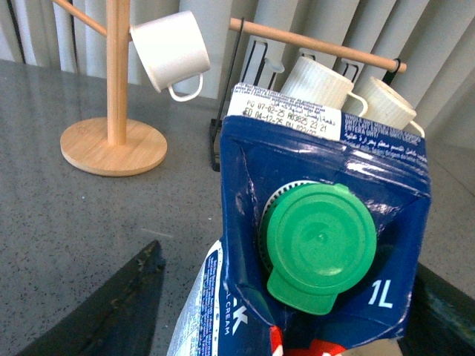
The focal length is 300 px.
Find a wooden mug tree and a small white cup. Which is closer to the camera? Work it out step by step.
Wooden mug tree: pixel (110, 112), depth: about 35.3 cm
Small white cup: pixel (170, 50), depth: about 30.6 cm
Comparison: 30.6 < 35.3
Closer to the camera: small white cup
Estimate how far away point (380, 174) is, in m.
0.084
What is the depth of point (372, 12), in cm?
51.8
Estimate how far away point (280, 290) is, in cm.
7.4
